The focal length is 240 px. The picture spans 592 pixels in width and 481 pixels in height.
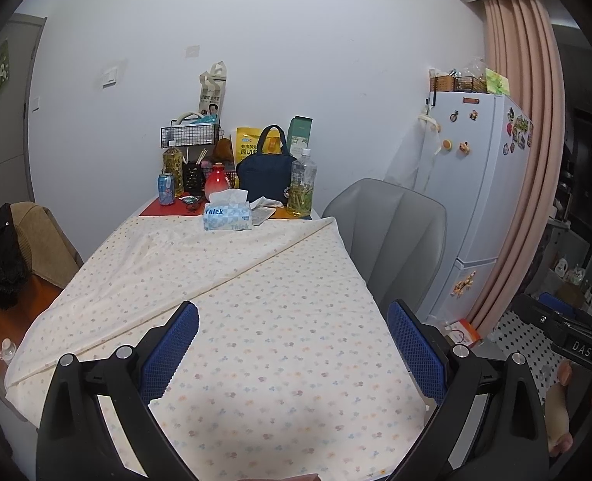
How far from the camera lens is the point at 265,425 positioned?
22.3cm

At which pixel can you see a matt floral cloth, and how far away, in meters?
(253, 317), 0.392 meters

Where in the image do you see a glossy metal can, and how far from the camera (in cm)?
(167, 188), 76.5 cm

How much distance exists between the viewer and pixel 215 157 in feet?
3.295

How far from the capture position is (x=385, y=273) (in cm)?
80.8

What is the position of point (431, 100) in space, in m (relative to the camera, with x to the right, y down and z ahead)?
(0.798, -0.812, 1.043)

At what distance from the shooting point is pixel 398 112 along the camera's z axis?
111.2 cm

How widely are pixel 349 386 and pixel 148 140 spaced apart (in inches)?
50.36

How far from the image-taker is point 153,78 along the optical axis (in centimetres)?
81.6

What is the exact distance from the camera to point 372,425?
0.229 meters

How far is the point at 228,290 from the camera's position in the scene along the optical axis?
17.52 inches

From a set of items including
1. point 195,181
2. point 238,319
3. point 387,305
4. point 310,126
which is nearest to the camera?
point 238,319

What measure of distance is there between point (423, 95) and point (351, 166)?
66.8cm

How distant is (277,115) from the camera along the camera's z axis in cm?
104.2

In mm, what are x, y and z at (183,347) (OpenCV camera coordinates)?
(-50, 48, 90)

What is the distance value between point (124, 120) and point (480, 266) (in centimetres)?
207.5

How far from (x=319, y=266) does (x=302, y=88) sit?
0.922 metres

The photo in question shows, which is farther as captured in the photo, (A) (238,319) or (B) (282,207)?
(B) (282,207)

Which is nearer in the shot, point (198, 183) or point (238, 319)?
point (238, 319)
